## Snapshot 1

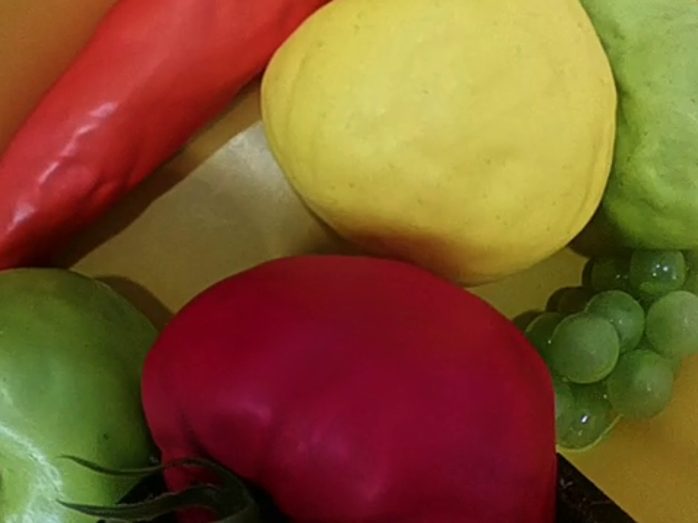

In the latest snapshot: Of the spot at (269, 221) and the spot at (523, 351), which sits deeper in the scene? The spot at (269, 221).
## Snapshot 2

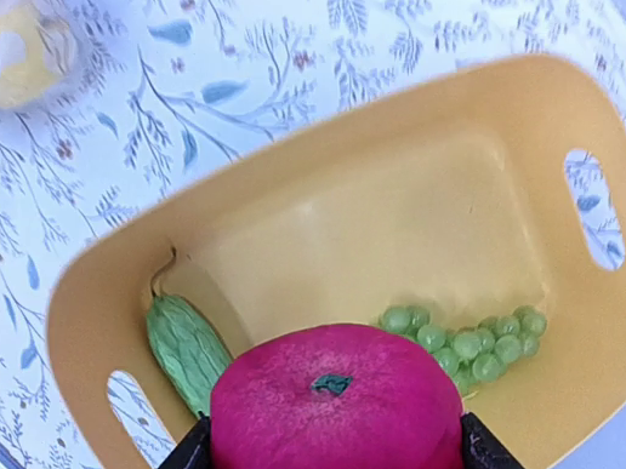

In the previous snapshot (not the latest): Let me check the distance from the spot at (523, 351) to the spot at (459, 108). ~1.6 inches.
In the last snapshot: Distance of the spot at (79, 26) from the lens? ~9.9 inches.
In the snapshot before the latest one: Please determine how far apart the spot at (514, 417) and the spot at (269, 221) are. ~3.7 inches.
